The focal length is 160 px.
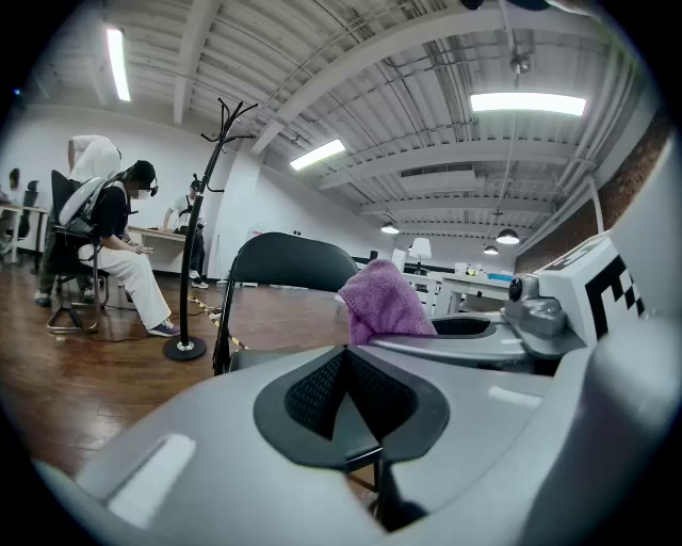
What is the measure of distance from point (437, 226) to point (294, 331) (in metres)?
5.188

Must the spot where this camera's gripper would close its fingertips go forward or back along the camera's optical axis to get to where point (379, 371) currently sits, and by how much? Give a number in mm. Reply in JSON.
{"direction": "back", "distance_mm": 36}

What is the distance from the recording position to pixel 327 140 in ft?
8.086

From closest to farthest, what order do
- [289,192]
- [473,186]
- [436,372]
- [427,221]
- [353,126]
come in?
[436,372]
[353,126]
[473,186]
[289,192]
[427,221]

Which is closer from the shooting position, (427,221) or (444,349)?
(444,349)

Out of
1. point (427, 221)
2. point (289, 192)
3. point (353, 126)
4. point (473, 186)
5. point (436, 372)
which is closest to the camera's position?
point (436, 372)

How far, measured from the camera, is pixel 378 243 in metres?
5.523

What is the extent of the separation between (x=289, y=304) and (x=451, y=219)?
200.46 inches

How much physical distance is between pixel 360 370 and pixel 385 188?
14.577 ft

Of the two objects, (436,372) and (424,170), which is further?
(424,170)

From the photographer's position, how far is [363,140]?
2.380 m

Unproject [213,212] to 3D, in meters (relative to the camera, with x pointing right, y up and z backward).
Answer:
(-2.233, 0.983, -2.298)

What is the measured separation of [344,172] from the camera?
10.910 ft

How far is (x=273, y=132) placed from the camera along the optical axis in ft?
6.502

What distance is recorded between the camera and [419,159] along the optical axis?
2.249 metres

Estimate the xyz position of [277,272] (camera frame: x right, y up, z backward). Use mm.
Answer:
(-192, -11, -464)

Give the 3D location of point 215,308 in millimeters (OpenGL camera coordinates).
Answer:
(-1346, -428, -1444)

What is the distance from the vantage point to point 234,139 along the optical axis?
740 millimetres

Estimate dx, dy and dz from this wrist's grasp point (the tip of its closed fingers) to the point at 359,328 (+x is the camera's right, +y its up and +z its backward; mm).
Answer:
(6, 6, -11)

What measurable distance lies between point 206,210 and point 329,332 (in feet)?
9.204

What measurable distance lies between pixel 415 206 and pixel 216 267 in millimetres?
4765

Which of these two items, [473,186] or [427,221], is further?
[427,221]

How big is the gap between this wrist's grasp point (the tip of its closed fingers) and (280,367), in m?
0.053

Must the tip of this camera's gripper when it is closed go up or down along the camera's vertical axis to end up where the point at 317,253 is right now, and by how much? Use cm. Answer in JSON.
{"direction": "up", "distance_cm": 10.8}

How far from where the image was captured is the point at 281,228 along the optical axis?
11.113 feet

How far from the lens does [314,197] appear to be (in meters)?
3.864

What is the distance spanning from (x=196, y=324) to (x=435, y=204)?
4.981m
